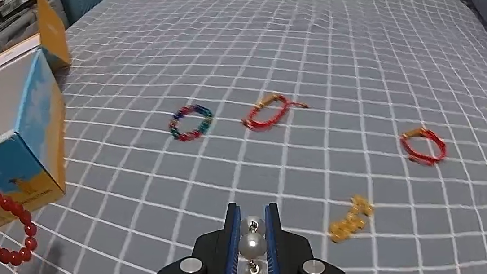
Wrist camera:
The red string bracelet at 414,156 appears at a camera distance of 0.318 meters.
